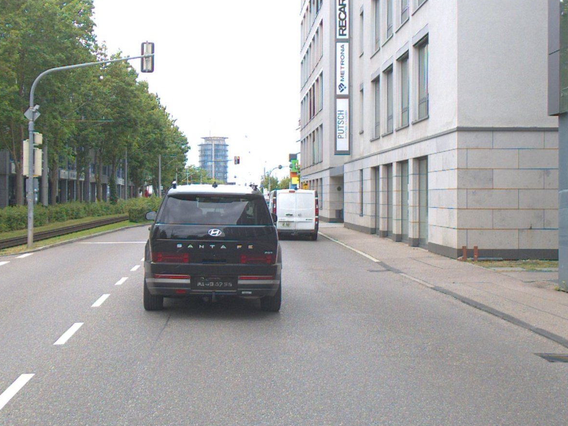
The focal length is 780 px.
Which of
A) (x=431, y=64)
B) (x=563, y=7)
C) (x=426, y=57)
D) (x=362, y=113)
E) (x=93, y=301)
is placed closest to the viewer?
(x=93, y=301)

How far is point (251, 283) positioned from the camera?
963 cm

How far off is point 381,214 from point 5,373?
25515 mm

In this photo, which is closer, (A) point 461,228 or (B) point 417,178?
(A) point 461,228

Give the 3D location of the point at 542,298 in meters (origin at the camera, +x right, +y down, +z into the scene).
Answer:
(4.43, 1.39, 13.66)

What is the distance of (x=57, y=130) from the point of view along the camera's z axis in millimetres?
46716

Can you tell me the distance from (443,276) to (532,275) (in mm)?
1799

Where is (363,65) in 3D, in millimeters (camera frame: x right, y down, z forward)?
(3680, -6493, 36107)

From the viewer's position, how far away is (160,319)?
996 cm

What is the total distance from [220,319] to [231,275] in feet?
2.84

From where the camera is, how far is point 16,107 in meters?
40.1

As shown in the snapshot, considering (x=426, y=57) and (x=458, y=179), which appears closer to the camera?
(x=458, y=179)

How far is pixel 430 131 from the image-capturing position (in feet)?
78.0

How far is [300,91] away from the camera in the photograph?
7115cm

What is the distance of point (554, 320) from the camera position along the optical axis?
10.6 meters

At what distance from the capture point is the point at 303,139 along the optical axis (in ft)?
225

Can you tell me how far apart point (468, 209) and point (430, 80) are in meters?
4.69

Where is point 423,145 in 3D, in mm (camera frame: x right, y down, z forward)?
(4350, -2000, 24477)

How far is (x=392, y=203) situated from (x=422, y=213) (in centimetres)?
541

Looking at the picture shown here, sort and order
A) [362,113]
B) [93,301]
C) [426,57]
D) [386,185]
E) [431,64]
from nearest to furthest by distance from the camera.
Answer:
[93,301] < [431,64] < [426,57] < [386,185] < [362,113]

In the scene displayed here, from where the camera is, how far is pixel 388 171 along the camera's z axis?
31.3 m

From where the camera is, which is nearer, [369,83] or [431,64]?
[431,64]

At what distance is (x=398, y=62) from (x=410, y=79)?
2.58 m
